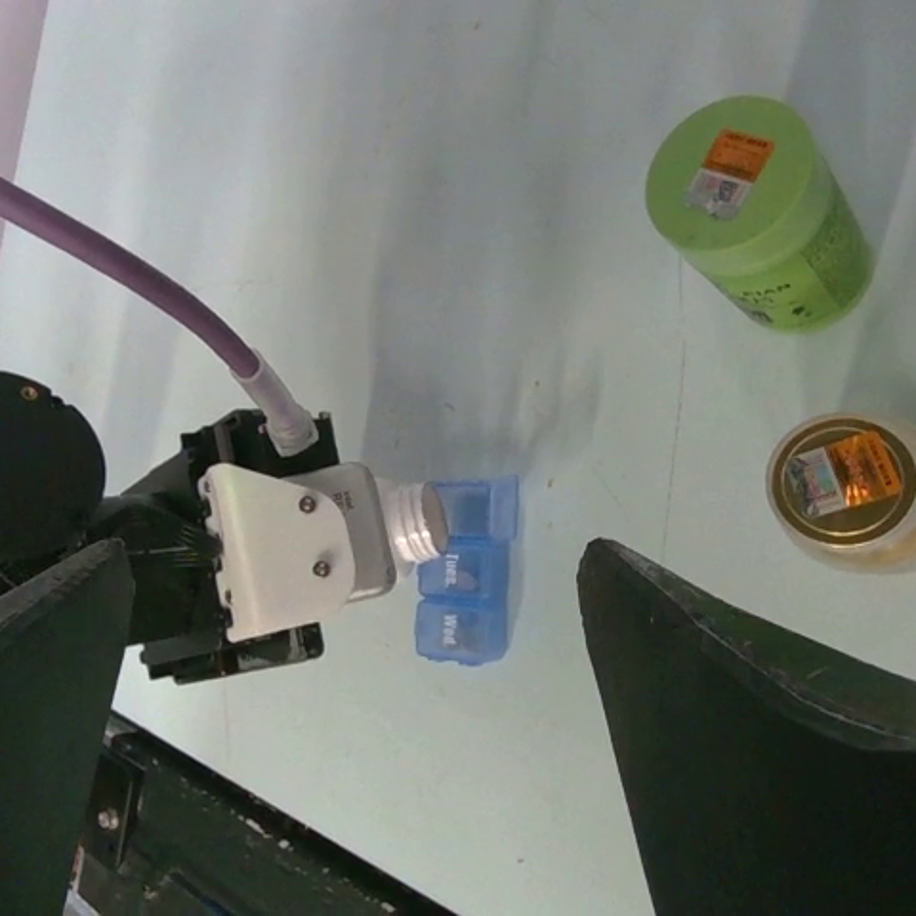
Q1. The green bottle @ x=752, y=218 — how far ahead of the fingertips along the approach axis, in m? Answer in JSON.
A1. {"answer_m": 0.127}

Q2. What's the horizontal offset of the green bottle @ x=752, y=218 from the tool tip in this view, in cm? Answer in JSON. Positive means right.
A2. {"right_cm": 11.7}

